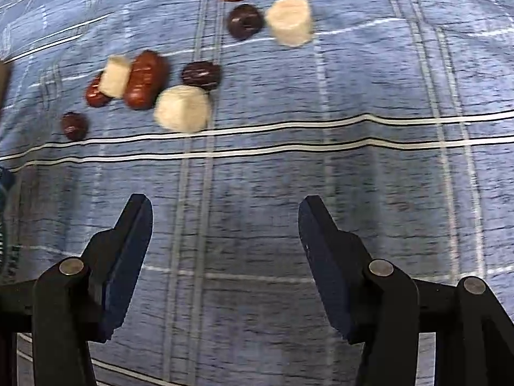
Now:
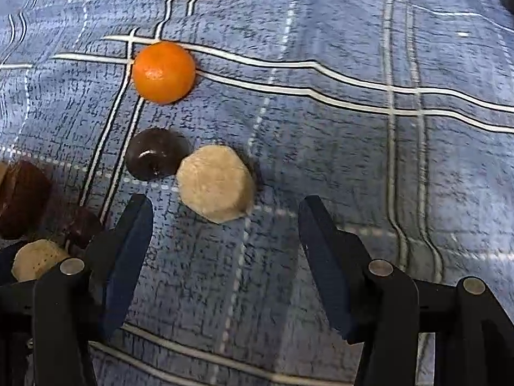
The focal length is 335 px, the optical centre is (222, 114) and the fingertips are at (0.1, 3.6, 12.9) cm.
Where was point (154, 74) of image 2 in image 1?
out of view
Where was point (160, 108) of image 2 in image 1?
[236, 4]
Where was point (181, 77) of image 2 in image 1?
out of view
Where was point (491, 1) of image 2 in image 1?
out of view
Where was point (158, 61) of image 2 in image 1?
out of view
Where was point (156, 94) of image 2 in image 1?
out of view
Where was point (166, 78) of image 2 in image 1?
out of view
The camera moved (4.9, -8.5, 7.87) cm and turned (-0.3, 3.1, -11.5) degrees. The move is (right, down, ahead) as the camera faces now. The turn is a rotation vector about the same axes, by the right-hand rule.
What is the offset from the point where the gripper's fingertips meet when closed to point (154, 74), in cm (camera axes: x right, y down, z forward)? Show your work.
In image 1: out of view, so can't triangulate
Depth by eye ~ 16.8 cm
Right of the camera = (x - centre x) * depth / focal length = (154 - 222) * 16.8 / 335 = -3.4 cm
Down from the camera = (y - centre y) * depth / focal length = (74 - 114) * 16.8 / 335 = -2.0 cm
From the fingertips = (right, down, depth) - fingertips = (-3.4, -2.0, 16.8) - (0.1, 3.6, 12.9) = (-3.5, -5.6, 3.9) cm
Between the fingers? no
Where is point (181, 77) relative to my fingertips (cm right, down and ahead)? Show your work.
In image 1: out of view, so can't triangulate
Depth by eye ~ 17.1 cm
Right of the camera = (x - centre x) * depth / focal length = (181 - 222) * 17.1 / 335 = -2.1 cm
Down from the camera = (y - centre y) * depth / focal length = (77 - 114) * 17.1 / 335 = -1.9 cm
From the fingertips = (right, down, depth) - fingertips = (-2.1, -1.9, 17.1) - (0.1, 3.6, 12.9) = (-2.2, -5.5, 4.2) cm
Between the fingers? no
